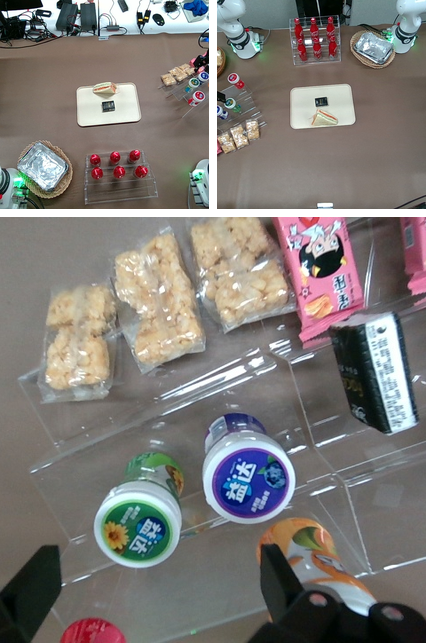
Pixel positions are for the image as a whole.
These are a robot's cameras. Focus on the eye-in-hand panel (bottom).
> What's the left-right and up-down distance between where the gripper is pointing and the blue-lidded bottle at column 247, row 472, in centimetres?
The offset is 4.6 centimeters right and 2.3 centimeters up.
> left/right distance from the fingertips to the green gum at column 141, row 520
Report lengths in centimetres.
About 1.8 centimeters left.
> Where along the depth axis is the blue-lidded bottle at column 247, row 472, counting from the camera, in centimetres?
Somewhere near 19.9 centimeters.
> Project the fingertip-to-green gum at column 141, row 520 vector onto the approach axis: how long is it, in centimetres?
5.7 centimeters along the approach axis.
